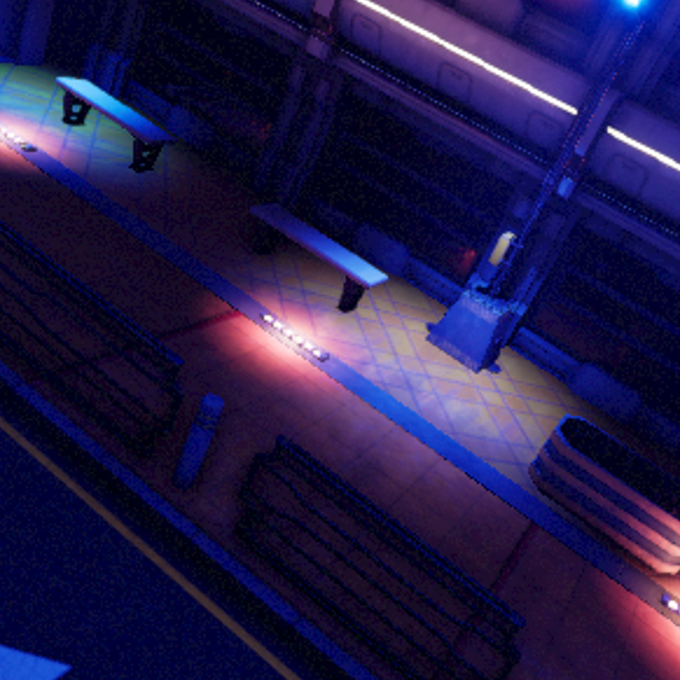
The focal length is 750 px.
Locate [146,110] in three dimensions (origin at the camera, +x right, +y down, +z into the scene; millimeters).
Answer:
(-4159, -5012, 16501)

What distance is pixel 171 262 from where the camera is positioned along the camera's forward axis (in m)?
11.3

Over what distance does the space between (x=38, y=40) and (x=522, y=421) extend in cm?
1268

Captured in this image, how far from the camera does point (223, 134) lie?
621 inches

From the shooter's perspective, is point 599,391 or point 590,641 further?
point 599,391

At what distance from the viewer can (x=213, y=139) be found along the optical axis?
15.8m

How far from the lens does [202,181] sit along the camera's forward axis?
14.5 m

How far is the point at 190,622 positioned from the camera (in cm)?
661

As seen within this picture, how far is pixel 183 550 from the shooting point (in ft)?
23.7

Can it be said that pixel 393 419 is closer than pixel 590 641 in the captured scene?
No

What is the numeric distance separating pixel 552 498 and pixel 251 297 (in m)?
5.21

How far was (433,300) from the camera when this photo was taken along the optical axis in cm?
1398

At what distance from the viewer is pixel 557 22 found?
38.7 ft

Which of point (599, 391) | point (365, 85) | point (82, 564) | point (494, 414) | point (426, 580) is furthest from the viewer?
point (365, 85)

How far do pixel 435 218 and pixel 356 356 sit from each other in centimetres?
400

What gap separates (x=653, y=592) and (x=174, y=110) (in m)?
12.8

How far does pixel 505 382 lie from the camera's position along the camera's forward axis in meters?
12.3

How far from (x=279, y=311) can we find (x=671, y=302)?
21.2 feet

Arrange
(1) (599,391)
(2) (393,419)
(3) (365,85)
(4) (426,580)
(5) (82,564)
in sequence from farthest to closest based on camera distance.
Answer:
(3) (365,85), (1) (599,391), (2) (393,419), (4) (426,580), (5) (82,564)

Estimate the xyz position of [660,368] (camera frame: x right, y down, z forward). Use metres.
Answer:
(5.51, 0.47, 12.44)

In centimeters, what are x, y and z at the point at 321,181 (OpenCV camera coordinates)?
(-32, -318, 1486)

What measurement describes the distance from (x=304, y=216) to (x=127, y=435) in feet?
26.8

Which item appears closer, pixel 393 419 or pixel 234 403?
pixel 234 403
